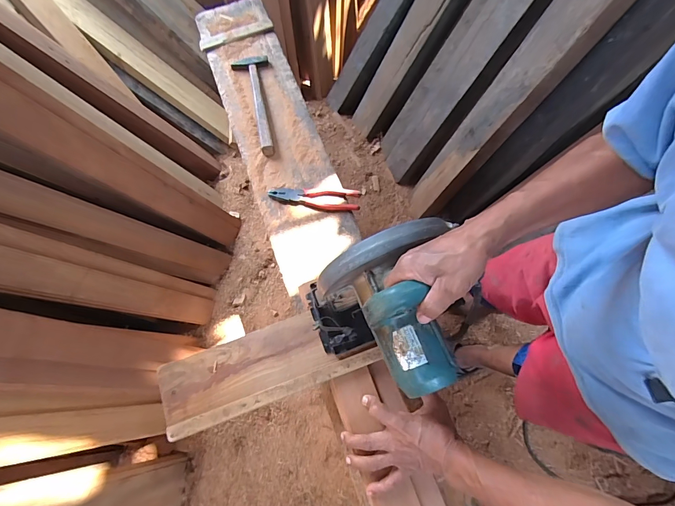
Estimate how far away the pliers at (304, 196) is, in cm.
72.2
